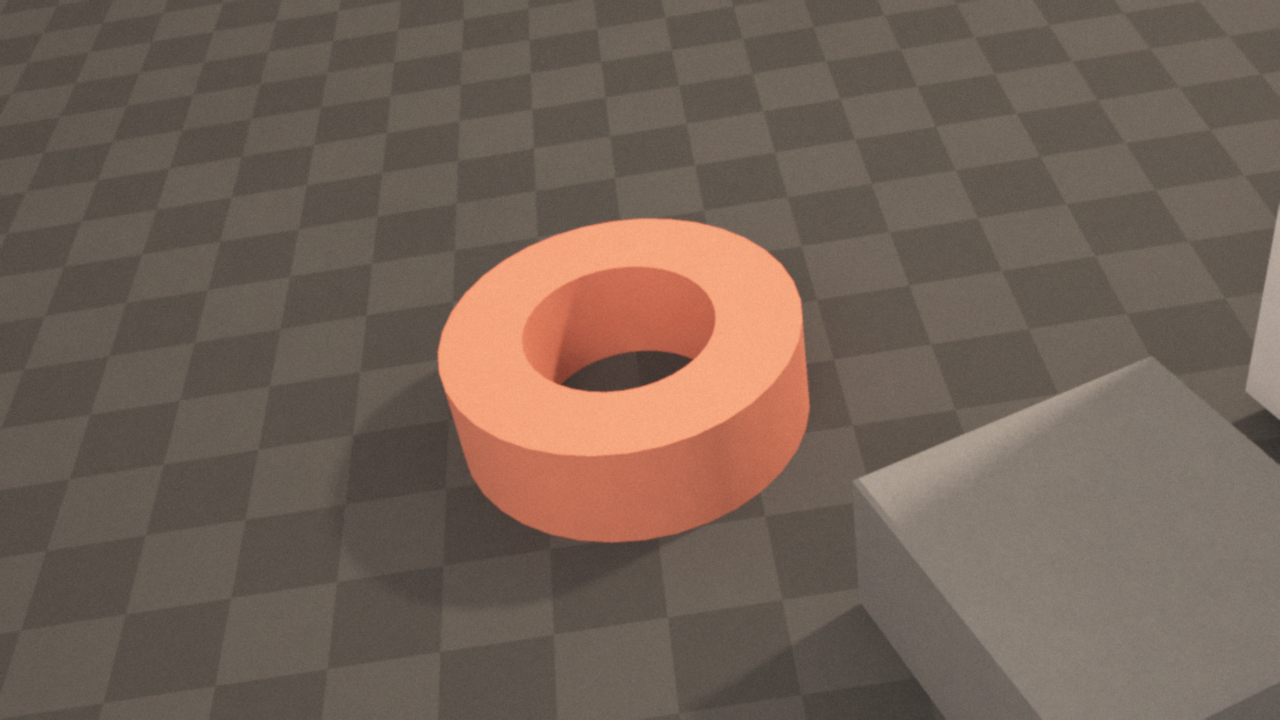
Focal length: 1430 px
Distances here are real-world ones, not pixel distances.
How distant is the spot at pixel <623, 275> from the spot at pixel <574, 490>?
0.046 m
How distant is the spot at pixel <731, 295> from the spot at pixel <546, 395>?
0.036 m
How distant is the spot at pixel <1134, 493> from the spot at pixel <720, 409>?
0.061 m
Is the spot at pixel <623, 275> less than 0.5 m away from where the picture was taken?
Yes
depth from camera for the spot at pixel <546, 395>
0.223 m
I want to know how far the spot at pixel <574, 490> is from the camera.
0.217 m
